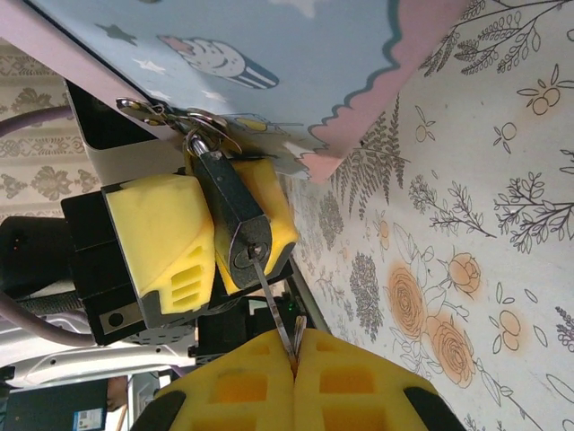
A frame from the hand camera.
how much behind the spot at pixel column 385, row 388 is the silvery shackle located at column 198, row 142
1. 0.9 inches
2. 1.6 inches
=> 2
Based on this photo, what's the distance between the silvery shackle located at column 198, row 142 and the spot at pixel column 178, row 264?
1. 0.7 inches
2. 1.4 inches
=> 2
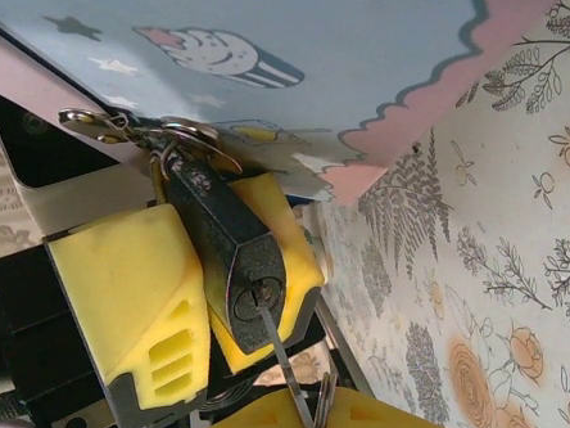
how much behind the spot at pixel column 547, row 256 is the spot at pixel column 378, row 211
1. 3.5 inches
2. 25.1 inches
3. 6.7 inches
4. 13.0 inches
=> 3
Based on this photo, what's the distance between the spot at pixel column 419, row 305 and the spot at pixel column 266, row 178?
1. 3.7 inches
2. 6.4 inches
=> 2
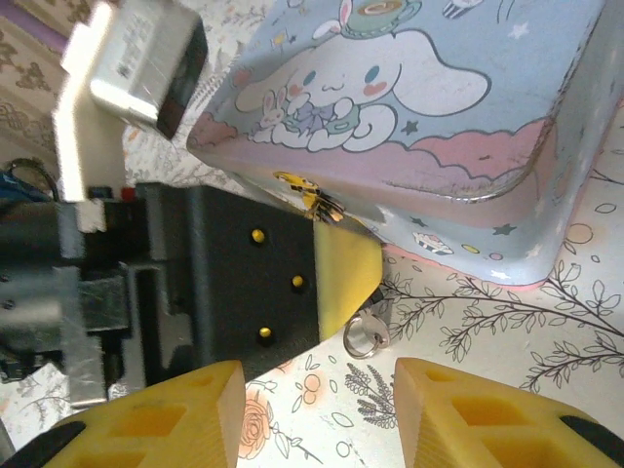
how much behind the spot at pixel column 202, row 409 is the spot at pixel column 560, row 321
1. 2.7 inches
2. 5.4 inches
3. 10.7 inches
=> 1
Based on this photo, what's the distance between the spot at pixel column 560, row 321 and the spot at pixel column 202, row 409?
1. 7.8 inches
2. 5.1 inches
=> 2
